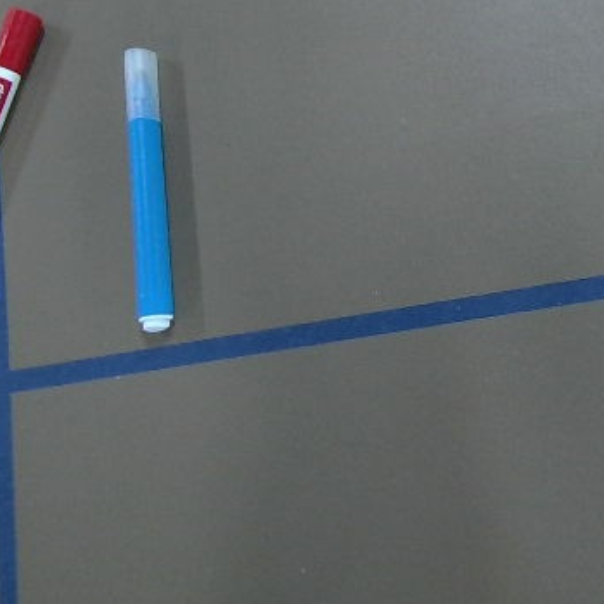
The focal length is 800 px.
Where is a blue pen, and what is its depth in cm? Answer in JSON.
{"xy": [141, 61], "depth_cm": 38.0}
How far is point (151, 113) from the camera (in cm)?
37.5
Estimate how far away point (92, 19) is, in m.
0.401
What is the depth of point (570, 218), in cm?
34.7
